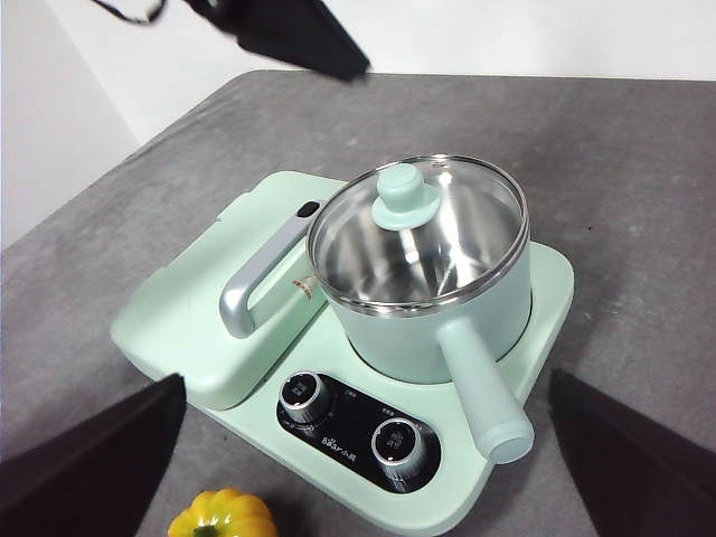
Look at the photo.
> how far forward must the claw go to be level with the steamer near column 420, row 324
6.9 inches.
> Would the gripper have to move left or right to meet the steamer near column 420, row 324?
Right.
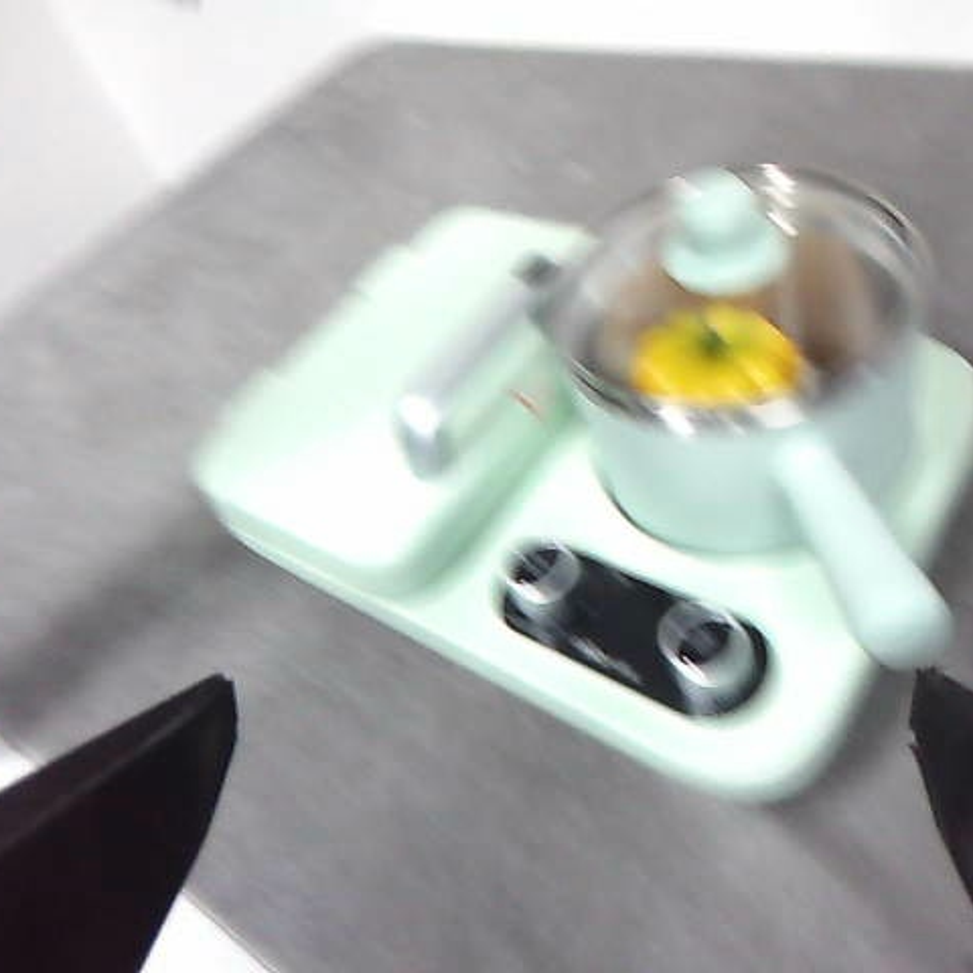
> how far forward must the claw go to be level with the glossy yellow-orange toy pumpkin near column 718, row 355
12.2 inches.
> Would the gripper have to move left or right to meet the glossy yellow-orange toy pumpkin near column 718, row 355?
Right.
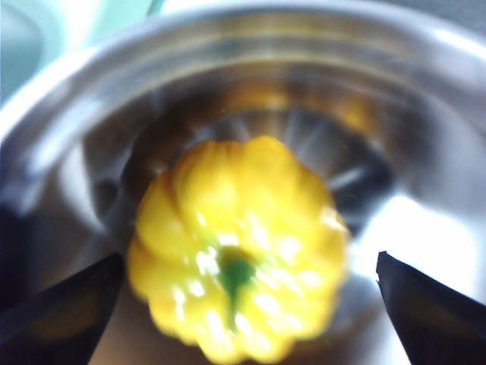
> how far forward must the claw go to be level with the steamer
2.2 inches.
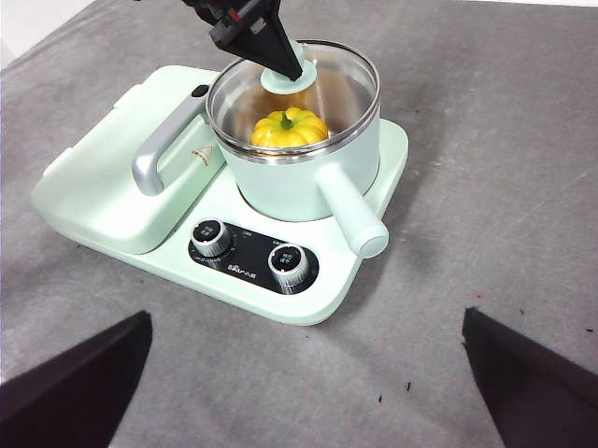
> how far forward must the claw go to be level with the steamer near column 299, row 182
9.5 inches.
